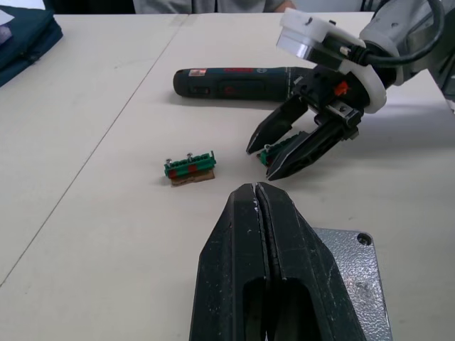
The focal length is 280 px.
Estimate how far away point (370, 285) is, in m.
0.137
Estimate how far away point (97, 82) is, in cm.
41.2
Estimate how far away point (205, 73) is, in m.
0.333
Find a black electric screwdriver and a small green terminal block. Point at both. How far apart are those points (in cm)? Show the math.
Black electric screwdriver: at (232, 83), depth ~ 32.6 cm
Small green terminal block: at (196, 168), depth ~ 25.5 cm
Difference across the image ~ 10.5 cm
Depth difference = 32.6 - 25.5 = 7.1 cm
Distance = sqrt(difference across the image**2 + depth difference**2) = sqrt(10.5**2 + 7.1**2) = 12.7 cm
